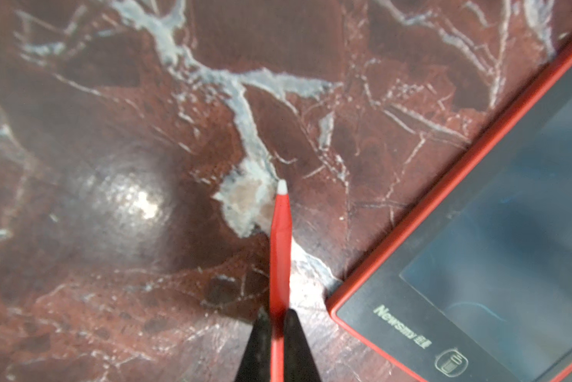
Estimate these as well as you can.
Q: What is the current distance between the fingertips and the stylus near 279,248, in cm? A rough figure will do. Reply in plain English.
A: The gap between the jaw tips and the stylus near 279,248 is about 3 centimeters.
